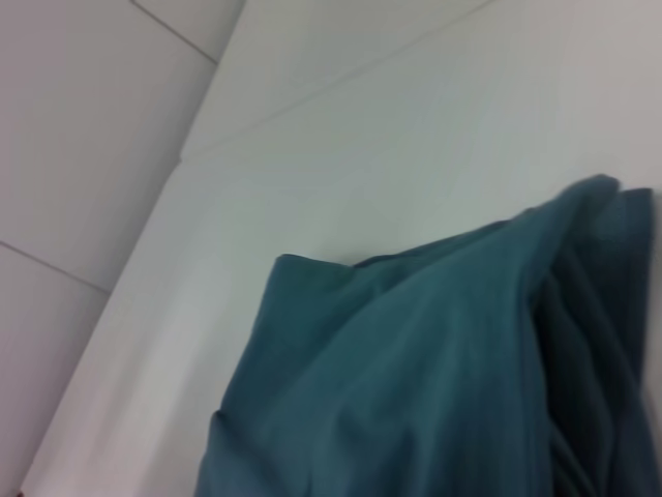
distance from camera to the spot at pixel <222, 44>? -> Roughly 1.022 m
Would you say the spot at pixel <82, 57> is behind the spot at pixel <312, 109>, depth-wise, from the camera's view? -> Yes
From this vantage point, how far off is the spot at pixel <571, 430>? -> Roughly 0.234 m
Estimate the camera's range to the spot at pixel <146, 290>. -> Roughly 0.746 m
Camera-to-spot at pixel <182, 163> range? -> Roughly 0.880 m
Estimate, in the real 3D scene, the distance from the spot at pixel <222, 44> to the spot at pixel <82, 57>. -> Roughly 0.228 m
